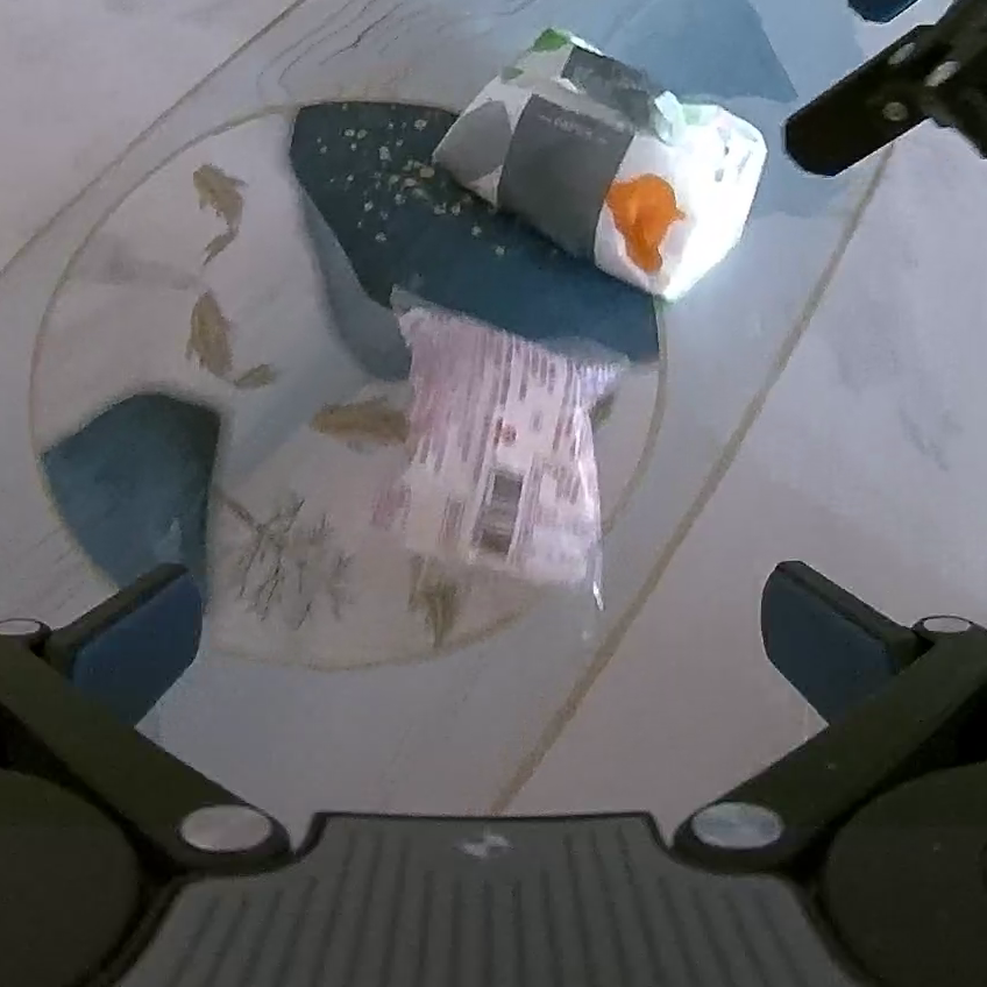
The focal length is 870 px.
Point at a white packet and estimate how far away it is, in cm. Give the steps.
Location: (494, 489)
Edge pixels: (483, 570), (511, 334)
Span in pixels = √((511 - 483)² + (570 - 334)²) = 238 px
Real span ≈ 7.5 cm
Distance = focal length · real span / span in pixels = 870 · 7.5 / 238 = 27.4 cm
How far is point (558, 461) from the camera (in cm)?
27.0
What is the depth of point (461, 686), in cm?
26.1
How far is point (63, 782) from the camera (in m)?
0.066
